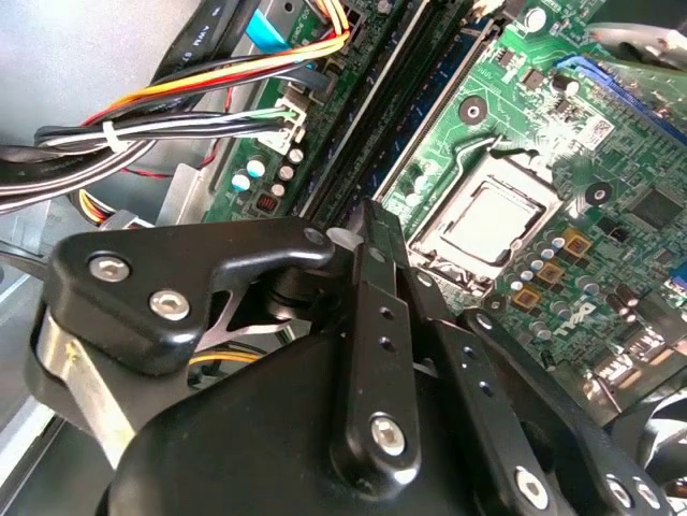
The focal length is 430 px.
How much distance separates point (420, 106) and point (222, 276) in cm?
11.0

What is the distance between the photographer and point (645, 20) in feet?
0.37

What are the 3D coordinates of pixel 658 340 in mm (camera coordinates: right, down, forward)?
(174, 47, 231)

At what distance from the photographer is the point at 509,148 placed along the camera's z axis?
0.18m

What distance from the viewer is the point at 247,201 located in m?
0.20

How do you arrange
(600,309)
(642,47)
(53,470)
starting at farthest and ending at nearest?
(600,309), (53,470), (642,47)

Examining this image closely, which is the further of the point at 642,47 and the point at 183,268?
the point at 642,47

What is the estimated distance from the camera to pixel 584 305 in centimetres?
23.1

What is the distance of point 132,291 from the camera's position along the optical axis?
0.240 ft

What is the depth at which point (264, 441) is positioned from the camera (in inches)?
2.49

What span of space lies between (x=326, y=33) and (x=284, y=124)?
0.04m

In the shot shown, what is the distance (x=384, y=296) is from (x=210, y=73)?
0.269ft

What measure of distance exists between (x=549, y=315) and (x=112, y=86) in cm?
24.7

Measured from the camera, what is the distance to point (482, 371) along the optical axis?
0.09 metres

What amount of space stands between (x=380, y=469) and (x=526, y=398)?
56 millimetres

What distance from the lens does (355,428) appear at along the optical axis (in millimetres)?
64

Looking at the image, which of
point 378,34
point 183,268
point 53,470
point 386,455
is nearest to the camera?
point 386,455

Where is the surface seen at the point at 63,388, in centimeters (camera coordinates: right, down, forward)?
(-5.2, 2.5, 7.9)

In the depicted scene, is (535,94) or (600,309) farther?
(600,309)

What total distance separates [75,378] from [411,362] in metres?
0.06

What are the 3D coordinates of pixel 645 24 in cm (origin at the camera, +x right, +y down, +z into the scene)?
(8.2, -6.2, 11.3)

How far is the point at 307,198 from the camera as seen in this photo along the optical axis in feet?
0.59

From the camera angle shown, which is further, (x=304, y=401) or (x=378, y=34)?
(x=378, y=34)
